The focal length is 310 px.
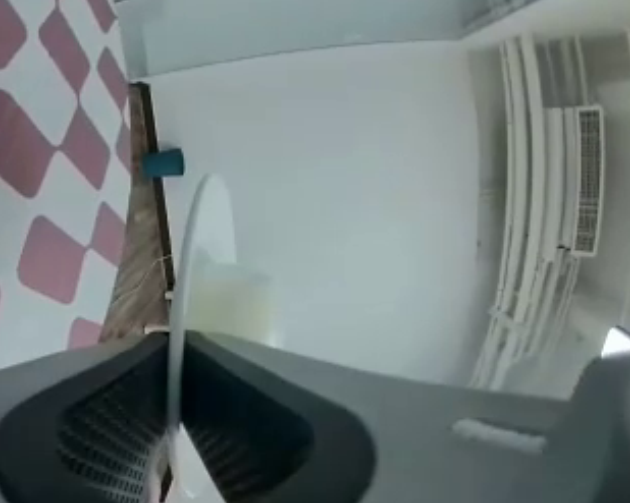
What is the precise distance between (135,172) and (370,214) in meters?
1.821

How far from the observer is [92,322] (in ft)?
0.882

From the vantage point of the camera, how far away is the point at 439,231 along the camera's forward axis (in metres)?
2.719

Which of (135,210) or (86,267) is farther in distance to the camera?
(135,210)

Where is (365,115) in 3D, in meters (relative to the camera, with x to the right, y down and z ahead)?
(0.426, -0.981, 2.263)

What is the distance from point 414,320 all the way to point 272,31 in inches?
101.97

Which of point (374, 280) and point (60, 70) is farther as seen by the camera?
point (374, 280)

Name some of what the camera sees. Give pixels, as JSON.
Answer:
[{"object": "pale food", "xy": [239, 302]}, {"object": "plate", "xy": [188, 280]}]

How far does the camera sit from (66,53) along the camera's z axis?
0.657 feet

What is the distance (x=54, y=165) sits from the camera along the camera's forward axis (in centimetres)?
20.0

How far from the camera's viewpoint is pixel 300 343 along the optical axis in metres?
2.861

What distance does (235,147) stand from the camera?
218.1cm

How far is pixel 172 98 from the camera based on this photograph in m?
1.948

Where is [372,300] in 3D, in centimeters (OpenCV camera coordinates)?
(48.7, 41.3, 282.2)

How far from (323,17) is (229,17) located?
1.586 feet

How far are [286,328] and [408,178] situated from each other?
158.8 centimetres

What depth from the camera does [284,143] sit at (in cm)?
223.2
